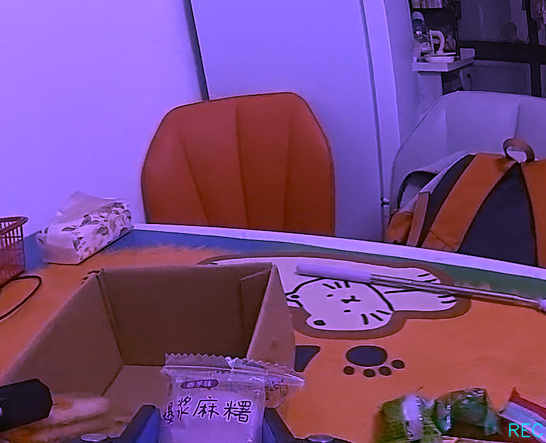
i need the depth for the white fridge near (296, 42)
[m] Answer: 1.181 m
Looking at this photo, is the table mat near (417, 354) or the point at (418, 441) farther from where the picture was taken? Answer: the table mat near (417, 354)
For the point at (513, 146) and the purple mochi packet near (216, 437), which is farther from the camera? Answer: the point at (513, 146)
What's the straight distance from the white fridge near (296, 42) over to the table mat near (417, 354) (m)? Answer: 0.975 m
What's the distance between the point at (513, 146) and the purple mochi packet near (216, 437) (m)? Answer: 0.822 m
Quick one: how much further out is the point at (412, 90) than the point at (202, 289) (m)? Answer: 0.995 m
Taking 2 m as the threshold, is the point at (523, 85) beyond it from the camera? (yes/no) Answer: yes
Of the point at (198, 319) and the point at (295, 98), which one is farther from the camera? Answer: the point at (295, 98)
